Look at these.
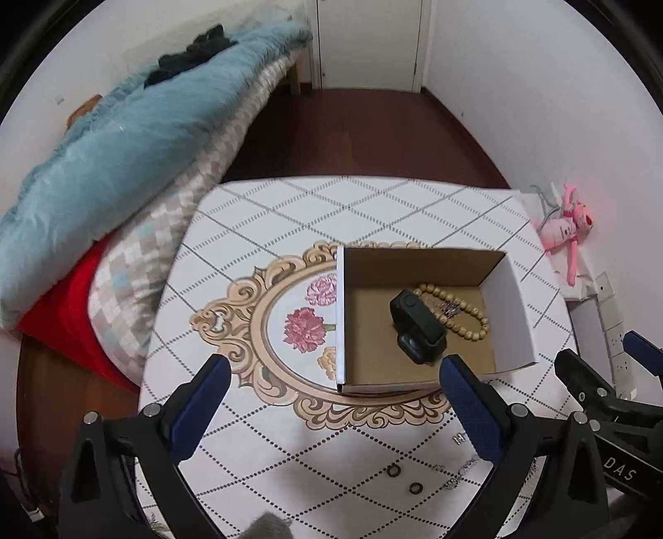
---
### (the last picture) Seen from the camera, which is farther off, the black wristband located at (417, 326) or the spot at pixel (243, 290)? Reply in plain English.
Given the black wristband located at (417, 326) and the spot at pixel (243, 290), the farther one from the lens is the spot at pixel (243, 290).

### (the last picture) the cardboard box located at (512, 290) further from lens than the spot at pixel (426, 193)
no

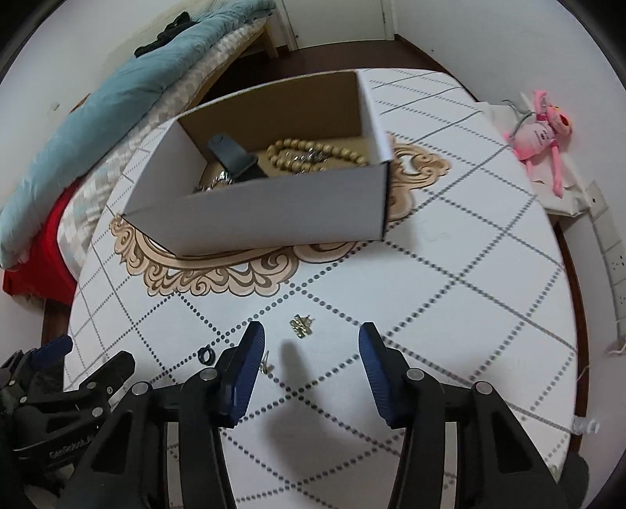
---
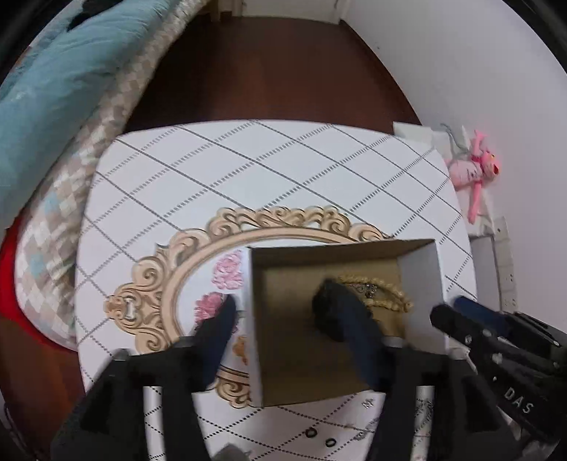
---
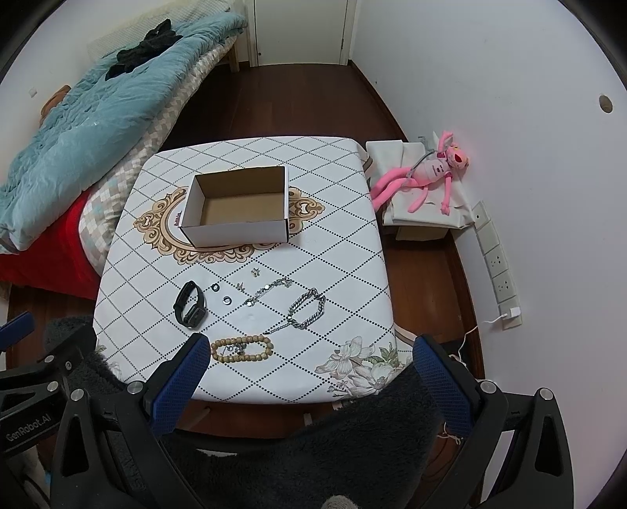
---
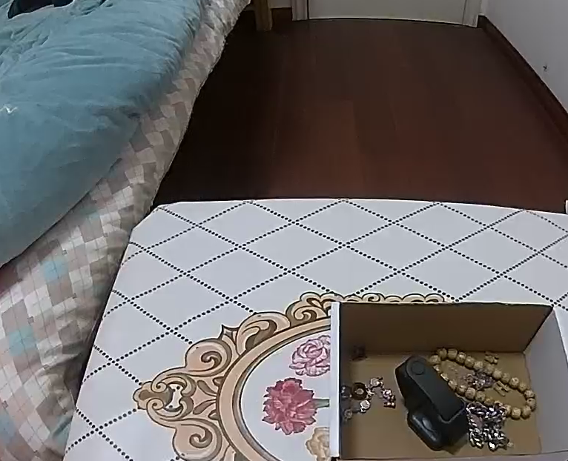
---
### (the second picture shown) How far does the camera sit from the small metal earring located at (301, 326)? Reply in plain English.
From the lens, the small metal earring located at (301, 326) is about 14.4 cm away.

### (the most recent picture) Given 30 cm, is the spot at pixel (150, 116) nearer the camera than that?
no

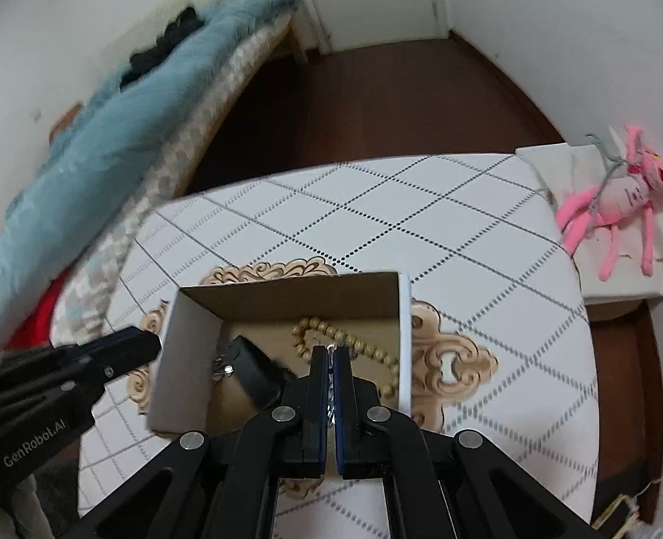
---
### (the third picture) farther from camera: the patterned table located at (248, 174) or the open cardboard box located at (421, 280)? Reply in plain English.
Measured from the camera, the farther of the patterned table located at (248, 174) and the open cardboard box located at (421, 280) is the patterned table.

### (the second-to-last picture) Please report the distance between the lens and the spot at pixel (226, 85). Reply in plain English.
The distance between the lens and the spot at pixel (226, 85) is 163.4 cm.

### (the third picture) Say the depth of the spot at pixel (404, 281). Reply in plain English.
In camera coordinates, the spot at pixel (404, 281) has a depth of 22.2 cm.

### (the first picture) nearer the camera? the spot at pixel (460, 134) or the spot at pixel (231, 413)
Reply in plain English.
For the spot at pixel (460, 134) versus the spot at pixel (231, 413), closer to the camera is the spot at pixel (231, 413).

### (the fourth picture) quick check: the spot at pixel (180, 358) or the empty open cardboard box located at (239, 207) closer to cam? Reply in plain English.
Between the empty open cardboard box located at (239, 207) and the spot at pixel (180, 358), the nearer to the camera turns out to be the spot at pixel (180, 358).

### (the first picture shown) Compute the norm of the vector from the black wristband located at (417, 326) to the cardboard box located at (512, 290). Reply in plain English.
The black wristband located at (417, 326) and the cardboard box located at (512, 290) are 10.9 cm apart.

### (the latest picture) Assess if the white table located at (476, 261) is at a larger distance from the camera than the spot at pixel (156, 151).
no

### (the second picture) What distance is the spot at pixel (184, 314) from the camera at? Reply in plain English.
The distance between the lens and the spot at pixel (184, 314) is 16.5 cm.

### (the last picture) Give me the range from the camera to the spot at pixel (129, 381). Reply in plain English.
The distance from the camera to the spot at pixel (129, 381) is 26.1 cm.

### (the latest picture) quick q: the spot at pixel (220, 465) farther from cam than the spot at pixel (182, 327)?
no

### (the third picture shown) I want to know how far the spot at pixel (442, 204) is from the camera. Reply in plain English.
The range from the camera to the spot at pixel (442, 204) is 27.5 cm.

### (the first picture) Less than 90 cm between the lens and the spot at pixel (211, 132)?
yes

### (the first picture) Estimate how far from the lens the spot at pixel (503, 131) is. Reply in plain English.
The camera is separated from the spot at pixel (503, 131) by 83.7 cm.

